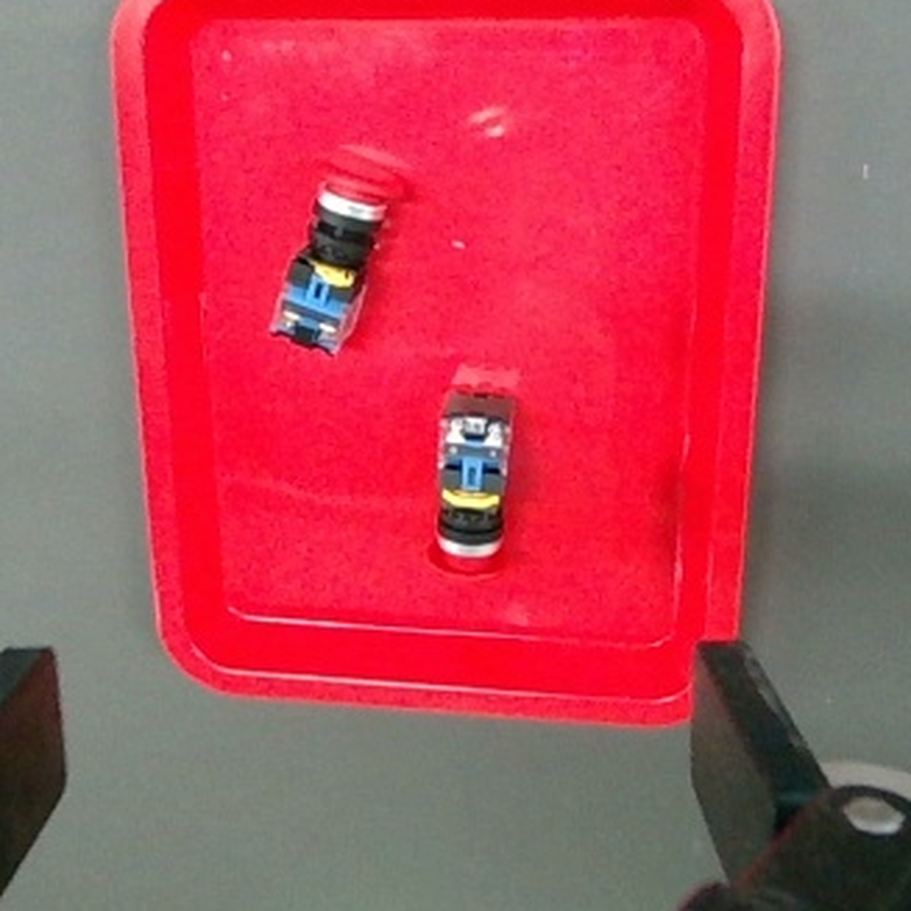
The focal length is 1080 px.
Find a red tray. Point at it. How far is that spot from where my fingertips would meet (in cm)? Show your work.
Where the fingertips would meet: pixel (381, 715), depth ≈ 16.4 cm
Red tray: pixel (572, 107), depth ≈ 44.5 cm
Ahead = object depth − fingertip depth = 44.5 − 16.4 = 28.1 cm
Right of the fingertips ≈ 6.1 cm
Down from the fingertips ≈ -14.5 cm
Total distance = √(ahead² + right² + down²) = √(28.1² + 6.1² + (-14.5)²) = 32.2 cm
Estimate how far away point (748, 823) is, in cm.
12.3
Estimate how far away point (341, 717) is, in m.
0.53
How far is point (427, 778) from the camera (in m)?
0.54
